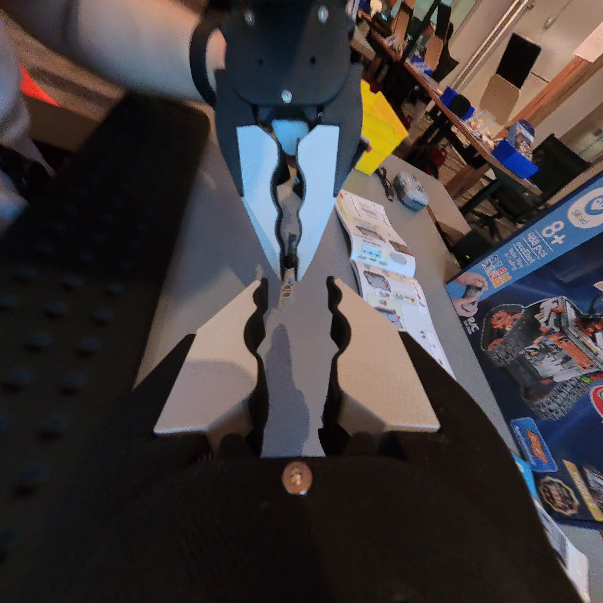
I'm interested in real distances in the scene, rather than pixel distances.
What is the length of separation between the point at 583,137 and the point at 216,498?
8.142 meters

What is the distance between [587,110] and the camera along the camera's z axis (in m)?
4.343

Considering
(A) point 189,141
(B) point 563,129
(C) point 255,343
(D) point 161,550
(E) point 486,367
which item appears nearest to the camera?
(D) point 161,550

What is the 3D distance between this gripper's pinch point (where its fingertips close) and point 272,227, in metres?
0.047

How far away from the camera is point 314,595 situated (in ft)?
0.122

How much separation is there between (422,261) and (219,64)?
1.312ft

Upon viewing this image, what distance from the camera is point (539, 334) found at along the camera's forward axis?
30.4 centimetres

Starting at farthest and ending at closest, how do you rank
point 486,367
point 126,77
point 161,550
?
point 486,367
point 126,77
point 161,550

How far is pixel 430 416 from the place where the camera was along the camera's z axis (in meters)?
0.065

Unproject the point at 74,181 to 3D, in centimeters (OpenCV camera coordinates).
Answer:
(-18.7, -9.9, 20.8)

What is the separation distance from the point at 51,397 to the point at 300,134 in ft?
0.716

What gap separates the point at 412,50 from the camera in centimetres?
320.8

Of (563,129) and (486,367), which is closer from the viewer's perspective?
(486,367)

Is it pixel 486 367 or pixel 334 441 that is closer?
pixel 334 441

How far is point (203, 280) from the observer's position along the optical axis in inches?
9.31

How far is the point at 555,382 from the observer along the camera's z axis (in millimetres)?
283

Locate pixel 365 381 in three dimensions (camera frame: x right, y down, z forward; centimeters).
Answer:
(1.9, 2.4, 7.5)

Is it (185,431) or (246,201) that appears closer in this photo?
(185,431)

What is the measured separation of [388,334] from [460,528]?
0.184 feet

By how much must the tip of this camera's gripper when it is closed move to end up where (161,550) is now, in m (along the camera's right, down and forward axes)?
(-0.021, 0.054, -0.112)

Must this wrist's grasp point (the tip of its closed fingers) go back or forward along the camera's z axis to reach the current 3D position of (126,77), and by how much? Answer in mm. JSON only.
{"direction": "forward", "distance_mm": 100}

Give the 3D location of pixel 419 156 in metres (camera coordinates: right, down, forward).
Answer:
(1.304, -1.595, 2.790)

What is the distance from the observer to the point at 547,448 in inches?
10.95

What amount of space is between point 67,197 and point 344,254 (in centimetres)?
29.6

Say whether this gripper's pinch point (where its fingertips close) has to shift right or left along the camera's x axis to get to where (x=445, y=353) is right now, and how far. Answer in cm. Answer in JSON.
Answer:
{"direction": "right", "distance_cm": 19.7}

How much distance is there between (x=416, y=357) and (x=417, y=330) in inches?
11.14

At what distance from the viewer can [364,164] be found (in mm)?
537
